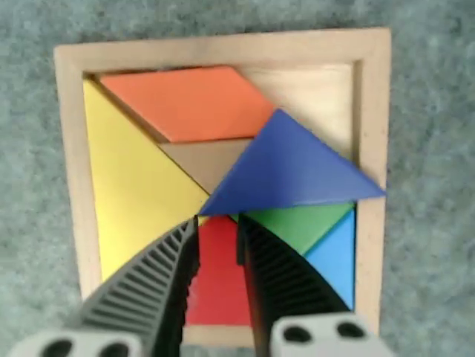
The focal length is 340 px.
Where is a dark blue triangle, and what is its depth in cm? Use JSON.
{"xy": [289, 167], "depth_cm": 12.0}
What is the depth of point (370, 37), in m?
0.117
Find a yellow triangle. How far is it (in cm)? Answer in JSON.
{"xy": [125, 193], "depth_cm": 12.8}
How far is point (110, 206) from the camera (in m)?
0.129
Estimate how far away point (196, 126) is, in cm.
12.3
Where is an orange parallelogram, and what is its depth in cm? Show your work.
Position in the image: (185, 100)
Edge pixels: (129, 110), (266, 99)
Size in pixels = sqrt((266 - 129)^2 + (110 - 99)^2) = 137 px
Physical size: about 5.0 cm
Distance from the camera = focal length * physical size / size in pixels = 340 * 5.0 / 137 = 12.4 cm
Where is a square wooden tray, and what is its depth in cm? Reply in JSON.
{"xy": [222, 47], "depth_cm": 12.0}
